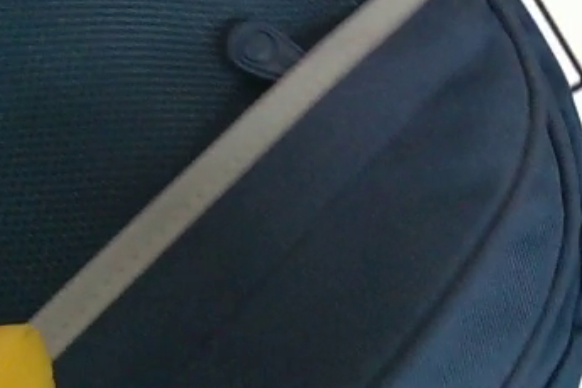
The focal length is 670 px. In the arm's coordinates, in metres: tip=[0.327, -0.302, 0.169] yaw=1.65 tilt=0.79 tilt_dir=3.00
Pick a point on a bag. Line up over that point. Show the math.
Bag: at (176, 80)
Spot straight below the gripper: (285, 349)
Gap right in the image ≈ -0.028 m
Gap up in the image ≈ 0.061 m
Image right, in the arm's axes = (cos(yaw), sin(yaw)) = (cos(1.65), sin(1.65)) = (-0.079, 0.997)
Image up, in the arm's axes = (-sin(yaw), cos(yaw)) = (-0.997, -0.079)
Move = gap right × image right + gap up × image up = -0.028 × (-0.079, 0.997) + 0.061 × (-0.997, -0.079) = (-0.059, -0.033) m
Goal = tip + move = (0.327, -0.302) + (-0.059, -0.033) = (0.268, -0.335) m
Length of the move = √((-0.059)² + (-0.033)²) = 0.068 m
Lined up to begin with (within 0.02 m)? 0.068 ≥ 0.02, so no
